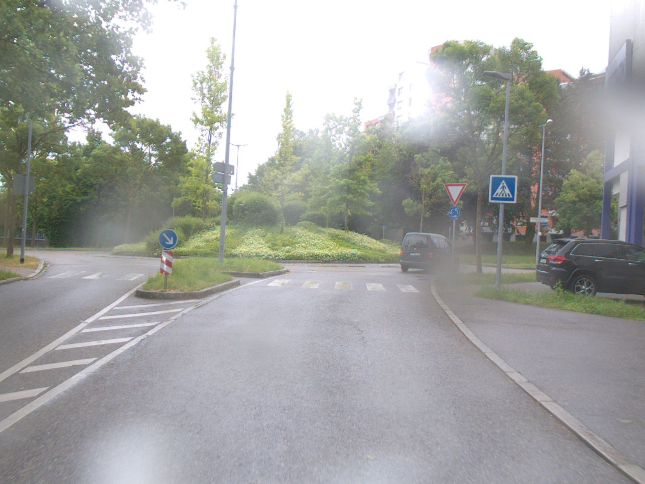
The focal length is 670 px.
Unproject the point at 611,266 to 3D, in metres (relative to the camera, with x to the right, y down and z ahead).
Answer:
(7.81, 0.64, 18.24)

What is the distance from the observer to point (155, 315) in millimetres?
12613

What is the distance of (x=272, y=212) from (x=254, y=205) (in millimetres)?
1174

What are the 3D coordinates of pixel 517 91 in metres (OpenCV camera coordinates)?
(7.20, -5.31, 24.83)

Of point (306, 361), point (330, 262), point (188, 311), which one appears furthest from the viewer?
point (330, 262)

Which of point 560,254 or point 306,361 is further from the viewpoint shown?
point 560,254

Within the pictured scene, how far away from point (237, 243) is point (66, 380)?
101ft

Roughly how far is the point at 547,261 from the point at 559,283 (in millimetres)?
1518

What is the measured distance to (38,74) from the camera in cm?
1426

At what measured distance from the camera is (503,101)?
24.5 m

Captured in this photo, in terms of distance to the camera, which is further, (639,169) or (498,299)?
(639,169)

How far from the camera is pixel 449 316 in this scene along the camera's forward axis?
46.5 ft

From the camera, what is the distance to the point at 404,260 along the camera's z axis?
31.1 metres

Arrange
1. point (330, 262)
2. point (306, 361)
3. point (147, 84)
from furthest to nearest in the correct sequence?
1. point (330, 262)
2. point (147, 84)
3. point (306, 361)

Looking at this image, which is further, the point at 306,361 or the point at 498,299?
the point at 498,299

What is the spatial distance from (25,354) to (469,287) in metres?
16.4

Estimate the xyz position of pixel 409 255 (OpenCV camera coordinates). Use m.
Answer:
(3.98, 0.60, 30.83)

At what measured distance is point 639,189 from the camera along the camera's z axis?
981 inches

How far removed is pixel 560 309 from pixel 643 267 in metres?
4.59

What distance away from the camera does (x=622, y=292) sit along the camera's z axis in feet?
65.8

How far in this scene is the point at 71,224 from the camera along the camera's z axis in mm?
62526

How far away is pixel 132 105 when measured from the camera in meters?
17.3

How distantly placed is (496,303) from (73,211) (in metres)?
52.8
